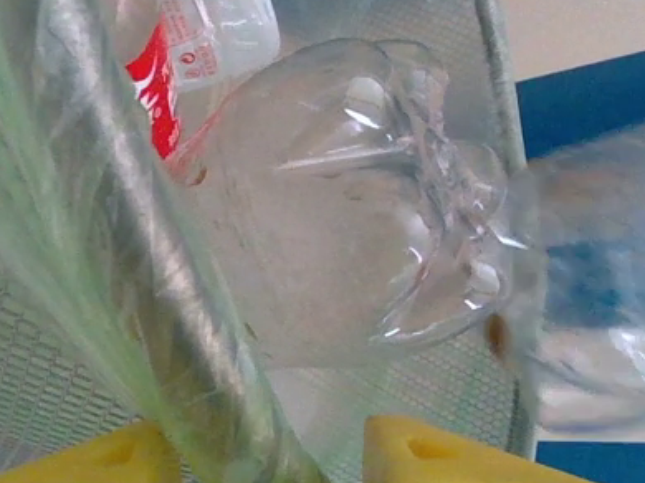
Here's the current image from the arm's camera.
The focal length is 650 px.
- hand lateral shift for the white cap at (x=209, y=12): Left: 2.1 centimeters
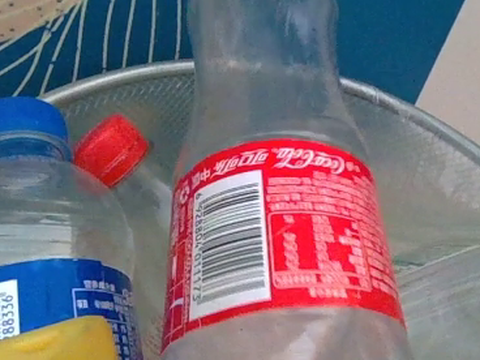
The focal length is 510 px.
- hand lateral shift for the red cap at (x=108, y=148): Left: 7.8 centimeters
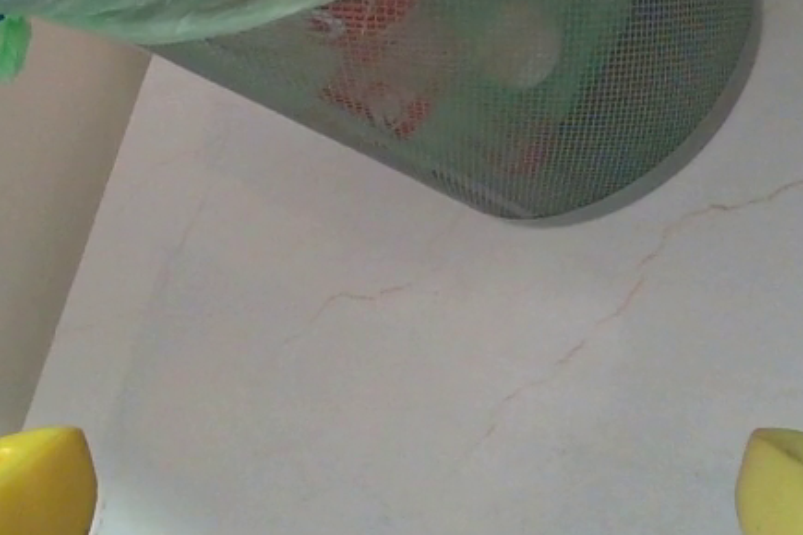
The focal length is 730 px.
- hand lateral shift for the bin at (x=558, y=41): Right: 5.0 centimeters
